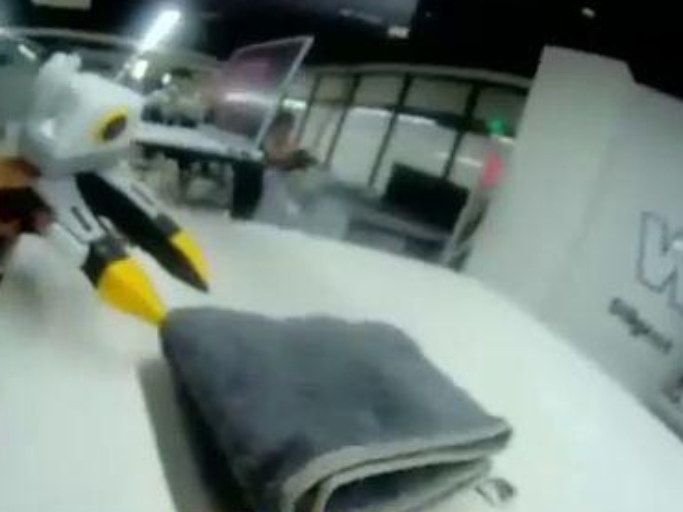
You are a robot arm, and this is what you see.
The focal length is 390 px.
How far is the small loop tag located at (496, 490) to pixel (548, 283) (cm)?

approx. 257.2 cm

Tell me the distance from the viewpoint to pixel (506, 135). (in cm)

approx. 357.6 cm

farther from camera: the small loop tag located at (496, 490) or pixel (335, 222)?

pixel (335, 222)

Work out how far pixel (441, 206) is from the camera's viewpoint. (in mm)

approx. 3453 mm

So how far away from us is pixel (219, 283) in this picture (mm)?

approx. 401 mm

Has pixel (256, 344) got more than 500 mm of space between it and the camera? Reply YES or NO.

NO

